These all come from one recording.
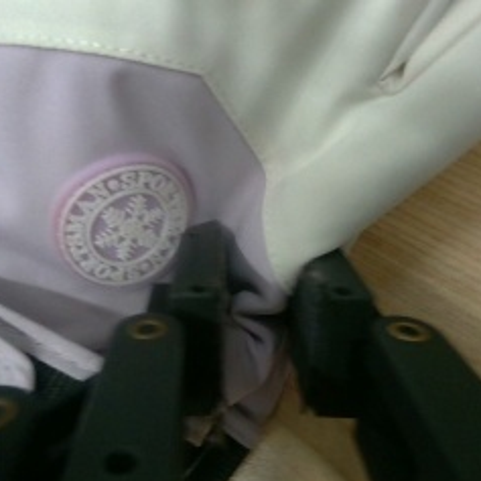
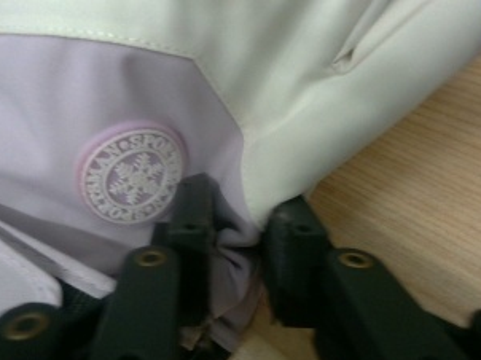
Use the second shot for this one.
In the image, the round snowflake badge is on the left.
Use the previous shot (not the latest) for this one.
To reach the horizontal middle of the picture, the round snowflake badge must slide right.
